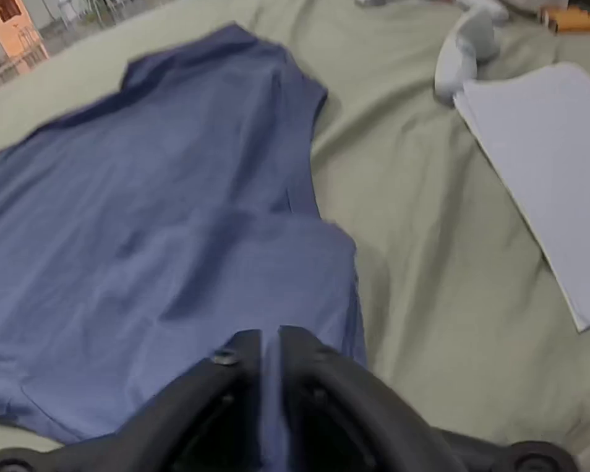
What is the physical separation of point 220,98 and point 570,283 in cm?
35.0

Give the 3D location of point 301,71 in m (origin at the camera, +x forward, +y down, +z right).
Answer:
(0.331, -0.166, 0.008)

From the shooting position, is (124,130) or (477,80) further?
(124,130)

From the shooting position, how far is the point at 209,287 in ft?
0.67

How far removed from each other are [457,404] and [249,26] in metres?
0.56

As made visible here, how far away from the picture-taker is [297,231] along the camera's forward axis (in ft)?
0.71

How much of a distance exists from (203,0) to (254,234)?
2.674ft

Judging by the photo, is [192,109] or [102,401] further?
[192,109]

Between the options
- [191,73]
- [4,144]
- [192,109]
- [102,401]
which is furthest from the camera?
[4,144]

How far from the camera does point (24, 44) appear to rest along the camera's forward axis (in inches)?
186.48

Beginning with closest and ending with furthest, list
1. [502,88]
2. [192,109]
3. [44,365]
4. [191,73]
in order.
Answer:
[44,365] < [502,88] < [192,109] < [191,73]

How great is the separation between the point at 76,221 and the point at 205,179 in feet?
0.44

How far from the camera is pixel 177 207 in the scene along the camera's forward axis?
0.854 ft

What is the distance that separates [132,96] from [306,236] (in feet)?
1.13

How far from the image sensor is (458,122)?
0.25m

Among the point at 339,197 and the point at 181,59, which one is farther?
the point at 181,59

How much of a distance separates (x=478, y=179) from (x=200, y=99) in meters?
0.30

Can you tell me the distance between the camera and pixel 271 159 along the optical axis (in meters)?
0.27

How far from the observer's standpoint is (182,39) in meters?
0.55

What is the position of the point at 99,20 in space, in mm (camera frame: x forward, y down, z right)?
(3844, -3008, -2811)

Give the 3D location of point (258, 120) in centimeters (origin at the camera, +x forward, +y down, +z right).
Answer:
(29.8, -10.2, -3.2)

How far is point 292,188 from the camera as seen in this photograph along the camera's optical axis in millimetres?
246

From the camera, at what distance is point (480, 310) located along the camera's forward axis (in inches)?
6.47
